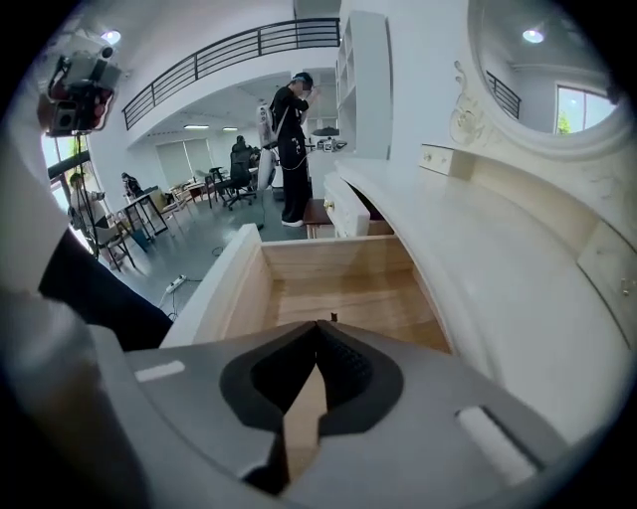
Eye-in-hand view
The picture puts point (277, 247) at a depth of 22.1 centimeters.
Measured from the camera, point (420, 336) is 17.0 centimeters away.
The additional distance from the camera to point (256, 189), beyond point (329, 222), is 225.3 centimeters.
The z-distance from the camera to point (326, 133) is 205.2 centimeters.
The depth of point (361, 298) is 22.7 centimeters.
